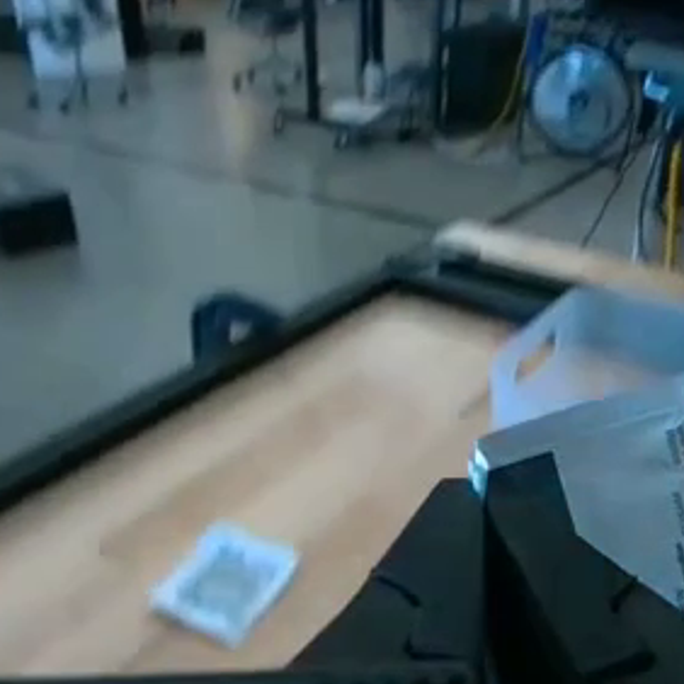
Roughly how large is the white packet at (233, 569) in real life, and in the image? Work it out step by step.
Actual span ≈ 5.5 cm
Edges: (188, 626), (258, 539)
Span in the image = √((258 - 188)² + (626 - 539)²) = 112 px
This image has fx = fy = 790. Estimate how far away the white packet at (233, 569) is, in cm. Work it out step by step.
Distance from the camera = focal length · actual span / span in the image = 790 · 5.5 / 112 = 38.8 cm
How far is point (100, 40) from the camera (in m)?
4.927
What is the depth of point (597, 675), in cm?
6.0
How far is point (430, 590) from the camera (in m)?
0.073
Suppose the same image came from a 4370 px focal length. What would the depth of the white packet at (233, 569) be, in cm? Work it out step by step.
Distance from the camera = focal length · actual span / span in the image = 4370 · 5.5 / 112 = 214.6 cm
